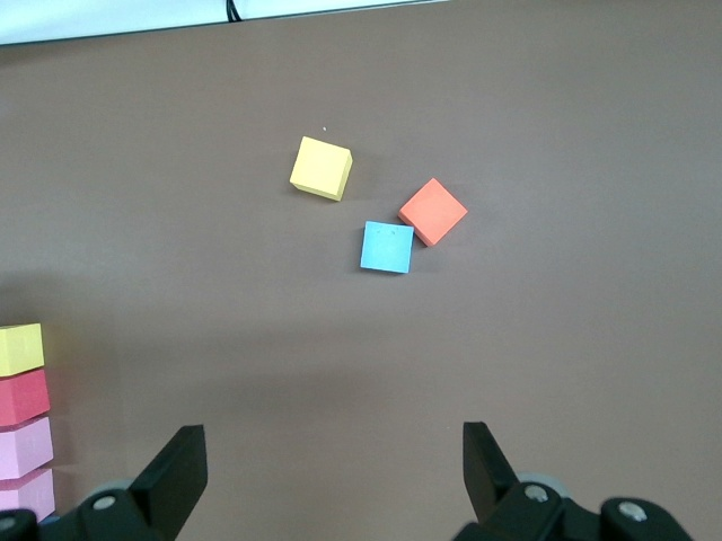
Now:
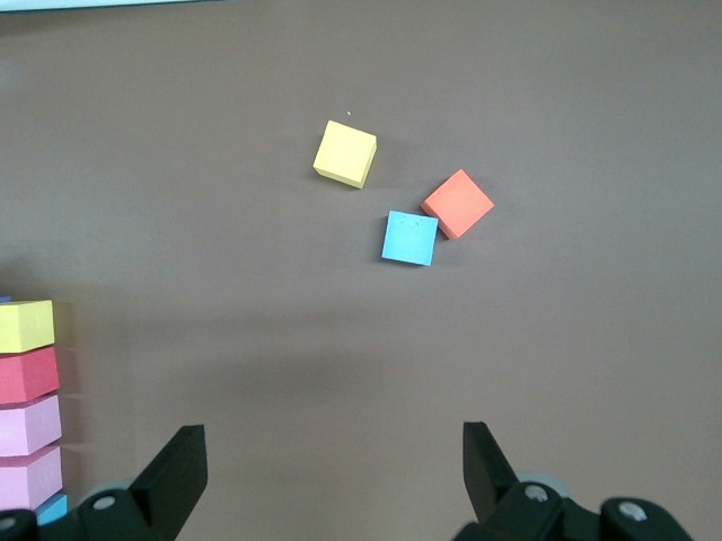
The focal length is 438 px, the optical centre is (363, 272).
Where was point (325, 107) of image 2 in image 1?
[301, 124]
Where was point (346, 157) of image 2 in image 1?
[322, 171]
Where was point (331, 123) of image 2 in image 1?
[305, 139]
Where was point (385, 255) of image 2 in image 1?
[363, 265]
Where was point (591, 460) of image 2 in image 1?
[579, 459]
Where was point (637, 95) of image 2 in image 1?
[602, 99]
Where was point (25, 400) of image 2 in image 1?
[15, 423]
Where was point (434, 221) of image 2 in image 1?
[410, 229]
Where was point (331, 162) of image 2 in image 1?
[307, 177]
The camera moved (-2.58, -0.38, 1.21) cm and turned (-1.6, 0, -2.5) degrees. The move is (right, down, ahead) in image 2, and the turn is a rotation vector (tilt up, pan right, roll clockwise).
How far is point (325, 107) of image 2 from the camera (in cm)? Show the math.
Same point in image 1: (301, 124)
Lens distortion: small
With the camera's turn undone = (301, 124) rotated by (1.6, 0, 2.5) degrees = (307, 108)
Disparity in x = 307 - 325 = -18 px
Pixels from centre = 307 - 363 = -56 px
Depth = (focal length × move right - pixels from centre × move ahead) / disparity = (438 × (-2.58) - (-56) × 1.21) / (-18) = (-1130.04 - (-67.76)) / (-18) = -1062.28 / (-18) = 59.0 cm
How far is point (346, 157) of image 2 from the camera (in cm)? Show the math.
Same point in image 1: (322, 171)
Lens distortion: small
With the camera's turn undone = (322, 171) rotated by (1.6, 0, 2.5) degrees = (326, 156)
Disparity in x = 326 - 346 = -20 px
Pixels from centre = 326 - 363 = -37 px
Depth = (focal length × move right - pixels from centre × move ahead) / disparity = (438 × (-2.58) - (-37) × 1.21) / (-20) = (-1130.04 - (-44.77)) / (-20) = -1085.27 / (-20) = 54.3 cm
